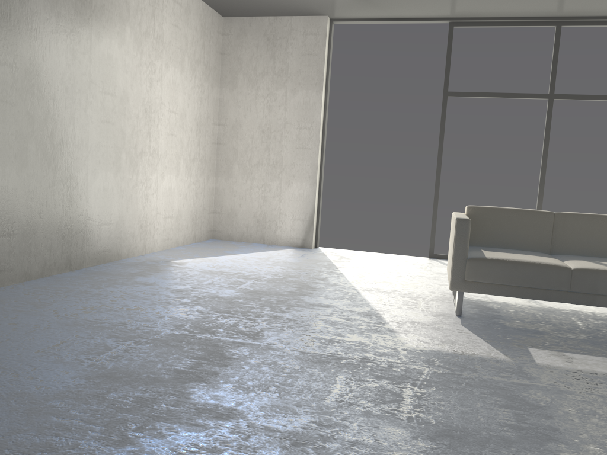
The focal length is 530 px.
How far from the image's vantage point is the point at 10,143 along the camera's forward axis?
123 inches

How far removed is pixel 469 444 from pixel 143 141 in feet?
12.3

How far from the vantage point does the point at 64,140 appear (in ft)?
11.7

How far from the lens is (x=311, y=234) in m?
5.79

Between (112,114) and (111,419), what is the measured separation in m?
2.99

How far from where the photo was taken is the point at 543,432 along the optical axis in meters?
1.69

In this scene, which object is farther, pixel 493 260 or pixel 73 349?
pixel 493 260

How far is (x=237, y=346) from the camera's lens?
7.71ft

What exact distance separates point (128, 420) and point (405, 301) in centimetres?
224

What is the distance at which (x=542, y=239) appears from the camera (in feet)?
11.7

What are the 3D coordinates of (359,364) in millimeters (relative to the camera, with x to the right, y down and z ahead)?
(237, 578, 2223)

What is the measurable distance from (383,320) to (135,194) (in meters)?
2.54

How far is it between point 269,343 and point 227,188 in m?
3.78

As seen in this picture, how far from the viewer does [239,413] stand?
169cm

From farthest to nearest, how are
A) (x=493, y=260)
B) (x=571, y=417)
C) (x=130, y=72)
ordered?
(x=130, y=72) > (x=493, y=260) > (x=571, y=417)

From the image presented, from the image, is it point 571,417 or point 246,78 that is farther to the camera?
point 246,78

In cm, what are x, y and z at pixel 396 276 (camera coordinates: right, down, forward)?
(78, 41, 441)

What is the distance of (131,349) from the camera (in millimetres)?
2215

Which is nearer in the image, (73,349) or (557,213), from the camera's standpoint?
(73,349)

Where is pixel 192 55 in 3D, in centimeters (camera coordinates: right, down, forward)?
(-110, -172, 525)

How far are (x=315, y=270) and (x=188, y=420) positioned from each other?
2870 millimetres

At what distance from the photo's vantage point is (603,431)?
1.73 metres

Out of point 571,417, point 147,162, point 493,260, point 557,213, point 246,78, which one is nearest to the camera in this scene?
point 571,417
